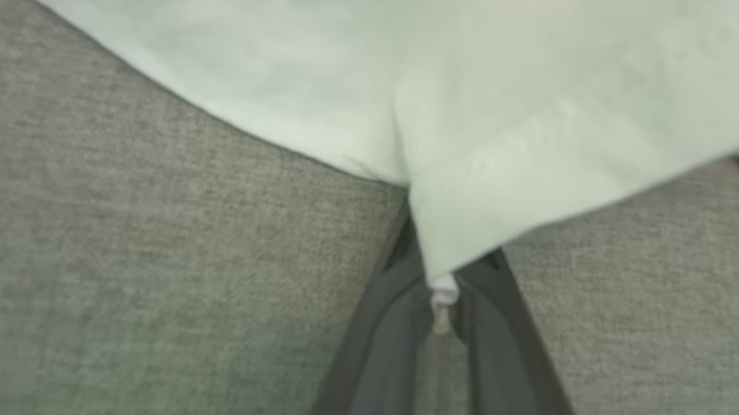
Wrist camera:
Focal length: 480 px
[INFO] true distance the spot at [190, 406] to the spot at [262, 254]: 2.7 cm
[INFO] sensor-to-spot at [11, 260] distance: 8.1 cm
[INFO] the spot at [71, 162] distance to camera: 8.4 cm
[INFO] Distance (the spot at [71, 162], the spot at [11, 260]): 1.8 cm
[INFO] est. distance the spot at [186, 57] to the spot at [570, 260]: 8.3 cm
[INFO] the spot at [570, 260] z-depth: 9.2 cm
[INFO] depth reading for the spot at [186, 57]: 8.7 cm
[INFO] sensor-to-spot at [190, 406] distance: 8.2 cm
